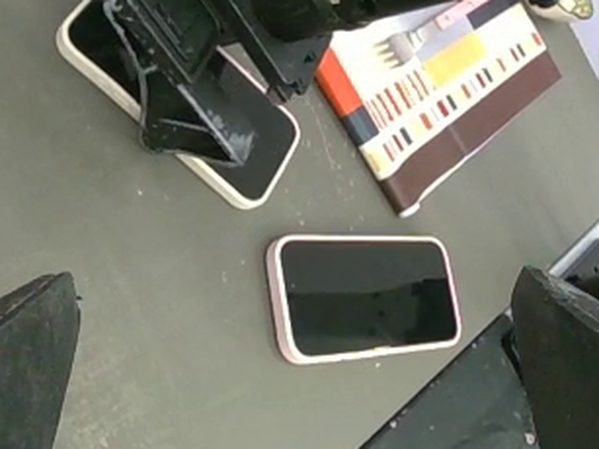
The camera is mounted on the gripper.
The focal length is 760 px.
how far between point (229,141) and point (549,180)
A. 59 cm
B. 40 cm
B
Of point (229,141) and point (365,344), which one is farther from the camera?
A. point (365,344)
B. point (229,141)
A
the depth at point (480,65)?
A. 31 cm
B. 15 cm
C. 136 cm
D. 65 cm
D
In terms of distance to the camera, which is greater: point (436,53) or point (180,14)?
A. point (180,14)
B. point (436,53)
B
If I'm looking through this camera, how far away is point (424,71)?
A. 60 cm
B. 118 cm
A
Point (549,180) is less than 100 cm from camera, true?
A. No
B. Yes
B
